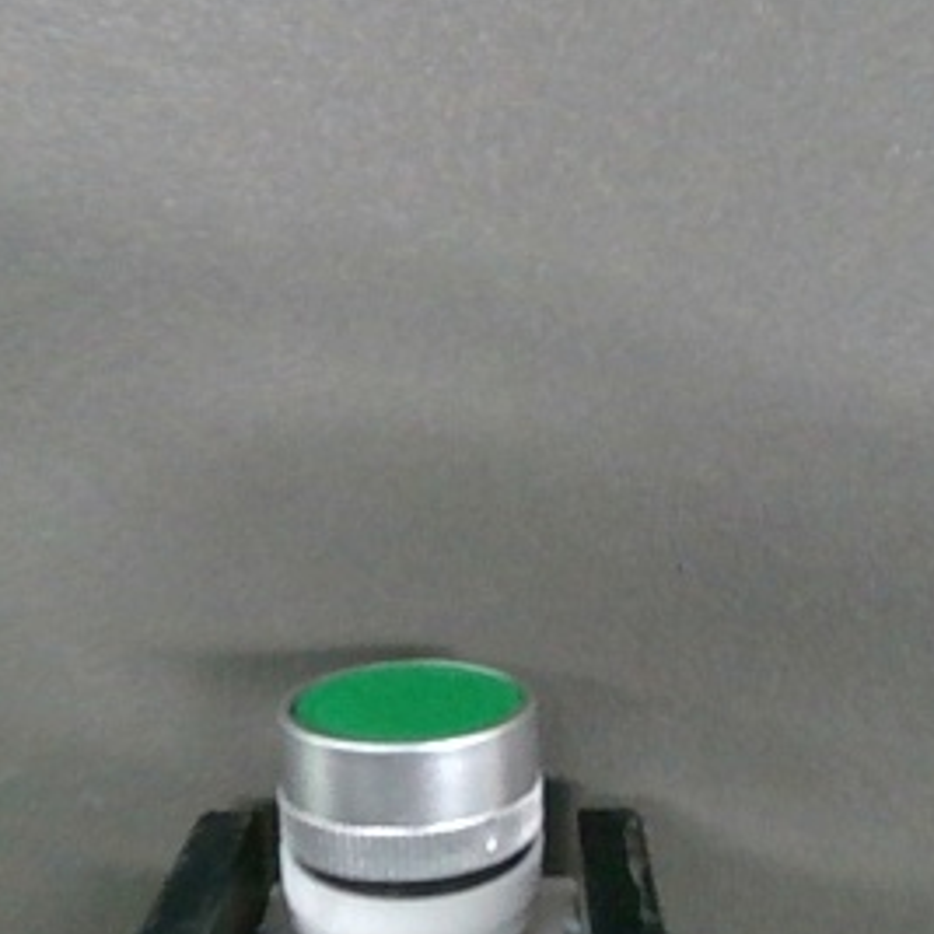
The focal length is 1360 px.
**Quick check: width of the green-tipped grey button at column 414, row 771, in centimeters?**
roughly 2.6 centimeters

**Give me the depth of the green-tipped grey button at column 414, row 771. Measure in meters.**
roughly 0.134 meters

